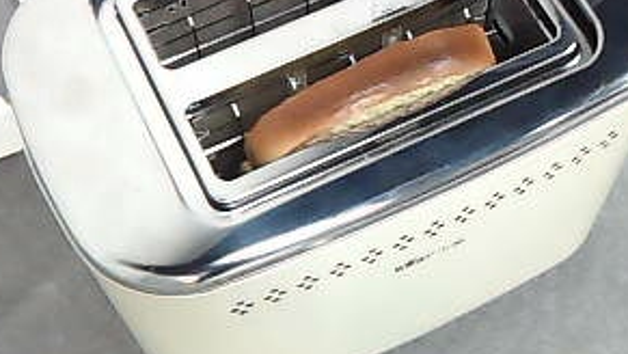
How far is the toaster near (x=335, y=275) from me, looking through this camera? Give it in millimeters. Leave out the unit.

375

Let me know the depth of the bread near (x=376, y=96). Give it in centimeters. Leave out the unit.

35.6

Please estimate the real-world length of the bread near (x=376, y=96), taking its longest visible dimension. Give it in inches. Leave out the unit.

4.0

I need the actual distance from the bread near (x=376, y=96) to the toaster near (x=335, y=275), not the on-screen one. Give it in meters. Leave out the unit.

0.069

